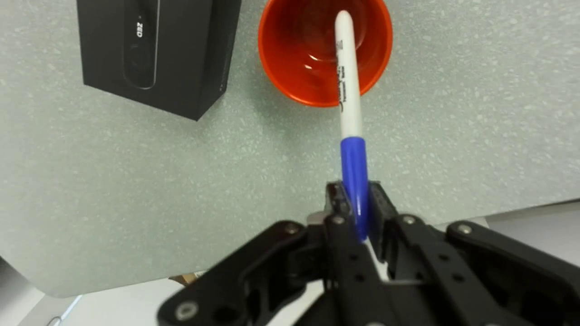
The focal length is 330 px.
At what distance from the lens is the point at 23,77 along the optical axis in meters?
0.377

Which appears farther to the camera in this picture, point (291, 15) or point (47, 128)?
point (47, 128)

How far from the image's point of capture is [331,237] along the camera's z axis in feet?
0.373

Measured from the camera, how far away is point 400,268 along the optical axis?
11.8 centimetres

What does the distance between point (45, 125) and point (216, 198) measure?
227 mm

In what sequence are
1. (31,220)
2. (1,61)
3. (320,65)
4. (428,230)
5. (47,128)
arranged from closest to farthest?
(428,230)
(320,65)
(1,61)
(47,128)
(31,220)

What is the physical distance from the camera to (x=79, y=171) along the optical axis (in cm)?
44.1

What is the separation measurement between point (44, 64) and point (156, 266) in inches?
12.53

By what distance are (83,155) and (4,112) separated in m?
0.103

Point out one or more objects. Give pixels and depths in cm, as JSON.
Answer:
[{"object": "white pen", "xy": [351, 122], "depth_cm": 17.3}]

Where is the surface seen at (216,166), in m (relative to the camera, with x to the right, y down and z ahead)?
(-0.090, 0.002, 0.397)

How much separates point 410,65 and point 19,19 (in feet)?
1.285

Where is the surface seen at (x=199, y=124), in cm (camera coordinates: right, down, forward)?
(-10.3, -4.4, 37.0)

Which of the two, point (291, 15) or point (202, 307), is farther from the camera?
point (291, 15)

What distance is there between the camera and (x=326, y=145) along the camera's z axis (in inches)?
14.01

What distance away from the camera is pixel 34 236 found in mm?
535

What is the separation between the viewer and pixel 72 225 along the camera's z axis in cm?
50.3

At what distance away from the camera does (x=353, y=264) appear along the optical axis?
95 millimetres
